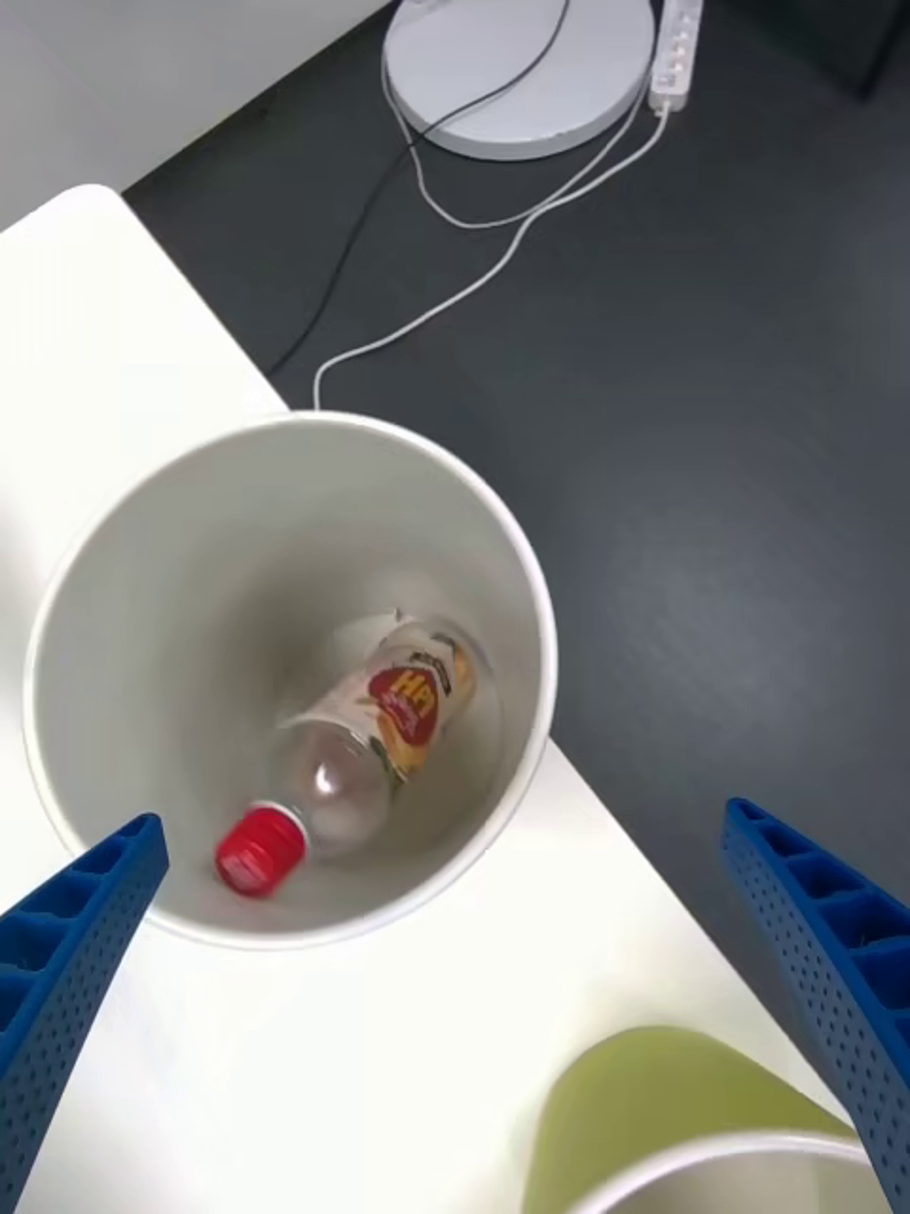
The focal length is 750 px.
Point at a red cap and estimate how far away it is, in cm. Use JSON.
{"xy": [264, 845], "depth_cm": 29.6}
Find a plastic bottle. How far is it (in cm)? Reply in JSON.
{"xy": [340, 772], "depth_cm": 31.9}
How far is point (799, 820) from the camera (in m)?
1.160
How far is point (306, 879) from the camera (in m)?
0.344
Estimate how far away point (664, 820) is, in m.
1.181
